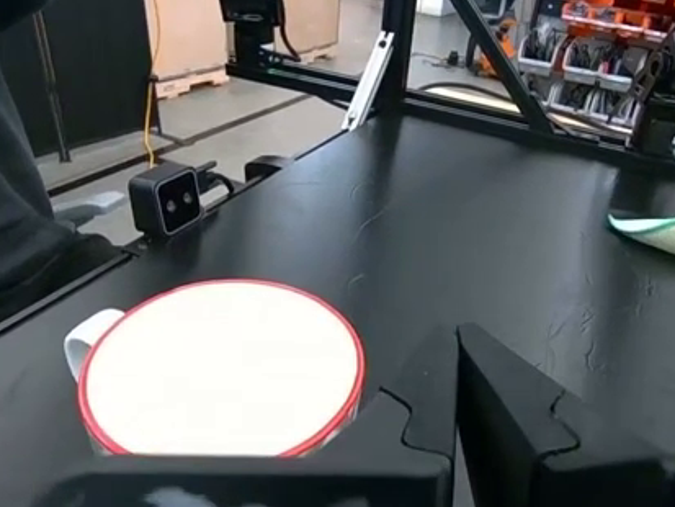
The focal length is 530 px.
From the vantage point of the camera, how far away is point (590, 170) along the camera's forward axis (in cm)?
61.2

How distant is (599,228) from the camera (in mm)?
486

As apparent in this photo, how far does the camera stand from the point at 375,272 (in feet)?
1.315

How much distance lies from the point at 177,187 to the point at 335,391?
0.300 metres

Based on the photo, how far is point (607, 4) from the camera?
2.058 m

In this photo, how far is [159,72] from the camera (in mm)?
3172

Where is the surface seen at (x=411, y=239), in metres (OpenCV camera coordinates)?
(0.064, -0.012, 0.447)

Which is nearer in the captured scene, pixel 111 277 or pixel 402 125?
pixel 111 277

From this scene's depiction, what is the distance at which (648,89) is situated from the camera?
60.3 cm

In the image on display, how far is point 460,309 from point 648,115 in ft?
1.458

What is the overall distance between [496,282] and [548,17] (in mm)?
2211

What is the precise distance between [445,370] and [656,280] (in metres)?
0.416

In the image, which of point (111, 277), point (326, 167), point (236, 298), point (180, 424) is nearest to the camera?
point (180, 424)

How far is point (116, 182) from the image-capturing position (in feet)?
8.122

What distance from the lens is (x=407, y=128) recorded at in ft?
2.281

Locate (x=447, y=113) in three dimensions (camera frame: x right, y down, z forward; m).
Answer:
(0.155, -0.196, 0.728)

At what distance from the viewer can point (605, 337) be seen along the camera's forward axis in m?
0.346

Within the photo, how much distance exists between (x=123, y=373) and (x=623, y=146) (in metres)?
0.674

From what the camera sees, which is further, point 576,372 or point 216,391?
point 576,372

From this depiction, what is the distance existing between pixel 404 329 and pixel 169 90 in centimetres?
330.0

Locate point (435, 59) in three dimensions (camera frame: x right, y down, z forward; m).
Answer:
(0.859, -1.686, 4.521)

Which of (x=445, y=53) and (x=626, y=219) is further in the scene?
(x=445, y=53)

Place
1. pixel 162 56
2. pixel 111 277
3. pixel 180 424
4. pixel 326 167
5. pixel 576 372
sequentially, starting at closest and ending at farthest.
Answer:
pixel 180 424 → pixel 576 372 → pixel 111 277 → pixel 326 167 → pixel 162 56
